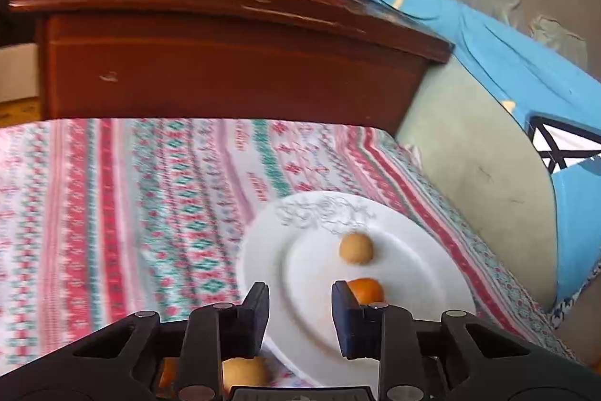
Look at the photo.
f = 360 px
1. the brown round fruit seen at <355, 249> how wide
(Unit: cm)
Probably around 3.0cm.
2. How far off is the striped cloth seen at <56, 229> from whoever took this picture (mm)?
Depth: 233mm.
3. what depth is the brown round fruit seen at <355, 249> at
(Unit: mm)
296mm from the camera.
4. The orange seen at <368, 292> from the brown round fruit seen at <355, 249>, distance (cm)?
5.0cm or so.
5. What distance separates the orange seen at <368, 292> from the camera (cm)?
The depth is 25.4cm.
